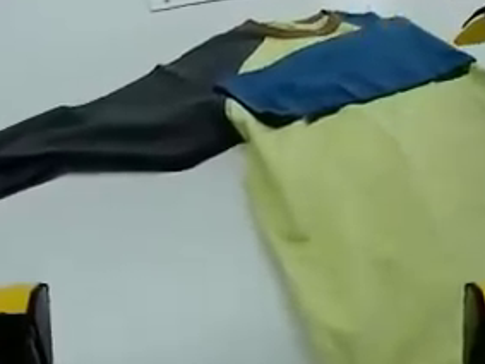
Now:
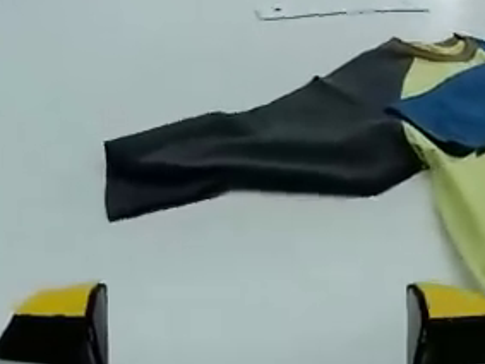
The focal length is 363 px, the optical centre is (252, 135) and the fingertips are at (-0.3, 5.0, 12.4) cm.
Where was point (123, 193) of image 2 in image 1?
out of view
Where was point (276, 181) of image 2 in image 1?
[98, 162]
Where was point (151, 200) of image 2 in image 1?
[1, 188]
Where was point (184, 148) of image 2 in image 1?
[30, 140]
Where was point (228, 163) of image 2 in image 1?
[58, 150]
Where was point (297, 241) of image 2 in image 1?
[115, 212]
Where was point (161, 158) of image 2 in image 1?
[10, 151]
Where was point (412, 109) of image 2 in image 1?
[240, 85]
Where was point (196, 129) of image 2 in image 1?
[41, 123]
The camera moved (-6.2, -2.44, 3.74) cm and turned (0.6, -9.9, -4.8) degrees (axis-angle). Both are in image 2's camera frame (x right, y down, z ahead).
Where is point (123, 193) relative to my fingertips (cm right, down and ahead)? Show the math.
Match in image 1: out of view, so can't triangulate
Estimated depth ≈ 25.2 cm
Right of the camera ≈ -9.5 cm
Down from the camera ≈ 4.2 cm
Offset = (right, down, depth) − fingertips = (-9.5, 4.2, 25.2) − (-0.3, 5.0, 12.4) = (-9.2, -0.8, 12.8) cm
Between the fingers? no
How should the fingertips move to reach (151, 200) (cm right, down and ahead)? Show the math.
Match in image 1: (1, 188)
Lens distortion: too large to triangulate
Estimated depth ≈ 24.6 cm
Right of the camera ≈ -7.1 cm
Down from the camera ≈ 4.5 cm
Offset = (right, down, depth) − fingertips = (-7.1, 4.5, 24.6) − (-0.3, 5.0, 12.4) = (-6.8, -0.5, 12.2) cm
Between the fingers? no
